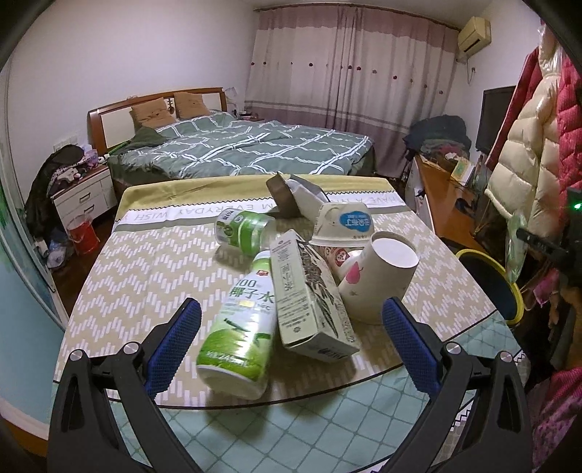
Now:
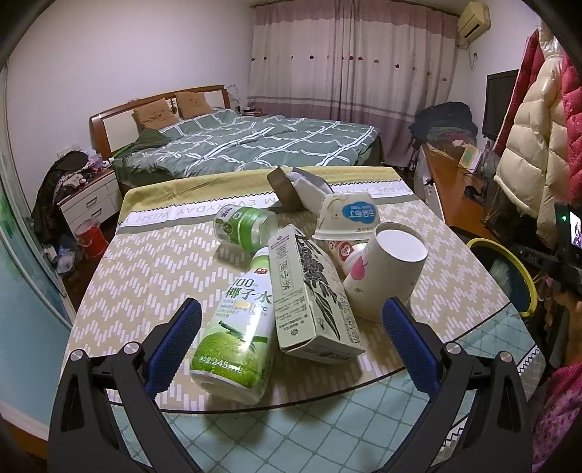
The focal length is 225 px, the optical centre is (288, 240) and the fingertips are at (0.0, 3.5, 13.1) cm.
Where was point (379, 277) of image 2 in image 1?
[374, 282]
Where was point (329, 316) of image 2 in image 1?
[328, 316]
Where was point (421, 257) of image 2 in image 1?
[413, 264]
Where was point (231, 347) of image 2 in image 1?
[237, 343]
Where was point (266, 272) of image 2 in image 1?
[267, 274]
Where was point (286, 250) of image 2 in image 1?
[287, 253]
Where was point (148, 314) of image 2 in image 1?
[149, 311]
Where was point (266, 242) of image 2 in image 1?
[267, 245]
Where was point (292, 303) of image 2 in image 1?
[294, 303]
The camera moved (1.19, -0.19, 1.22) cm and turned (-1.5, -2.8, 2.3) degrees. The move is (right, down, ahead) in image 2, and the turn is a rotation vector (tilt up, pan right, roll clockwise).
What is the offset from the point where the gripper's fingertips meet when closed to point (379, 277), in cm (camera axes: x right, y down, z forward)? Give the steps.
In image 1: (374, 282)
Lens distortion: small
Corrected for the turn = (374, 282) rotated by (1.5, 2.8, -2.3) degrees = (388, 273)
Parallax in x = 388 - 379 = 9 px, too small to triangulate
Estimated depth ≈ 17.6 cm
Right of the camera ≈ 7.7 cm
Down from the camera ≈ 3.2 cm
Offset = (right, down, depth) - fingertips = (7.7, 3.2, 17.6) - (0.0, 3.5, 13.1) = (7.7, -0.3, 4.5) cm
Between the fingers? no
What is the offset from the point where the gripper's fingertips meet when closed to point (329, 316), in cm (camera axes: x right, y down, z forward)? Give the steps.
In image 1: (328, 316)
Lens distortion: small
Corrected for the turn = (328, 316) rotated by (1.5, 2.8, -2.3) degrees = (342, 308)
Parallax in x = 342 - 329 = 13 px
Pixels from centre = 342 - 288 = 54 px
Depth = (focal length * move right - pixels from centre * move ahead) / parallax = (225 * 1.19 - 54 * 1.22) / 13 = (267.75 - 65.88) / 13 = 201.87 / 13 = 15.5 cm
Right of the camera ≈ 3.0 cm
Down from the camera ≈ 5.5 cm
Offset = (right, down, depth) - fingertips = (3.0, 5.5, 15.5) - (0.0, 3.5, 13.1) = (3.0, 2.0, 2.4) cm
Between the fingers? no
